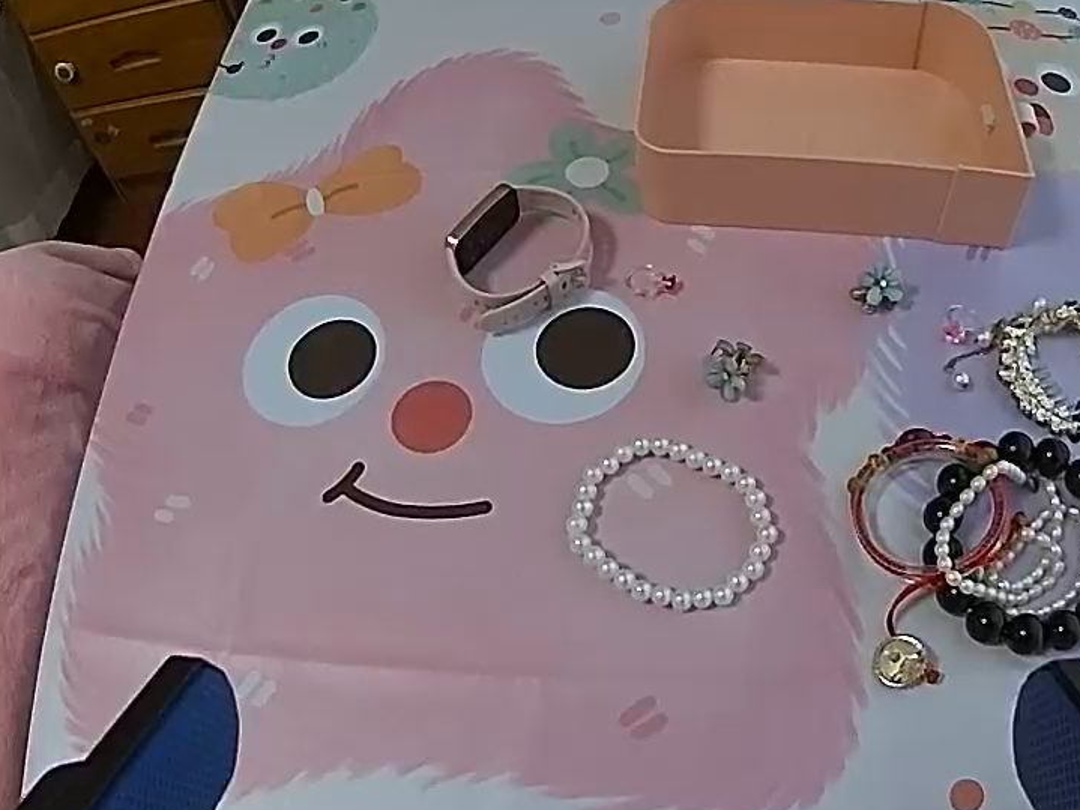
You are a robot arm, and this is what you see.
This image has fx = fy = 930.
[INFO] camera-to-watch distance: 0.41 m
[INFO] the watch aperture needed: 0.07 m
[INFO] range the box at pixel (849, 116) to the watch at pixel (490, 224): 0.20 m
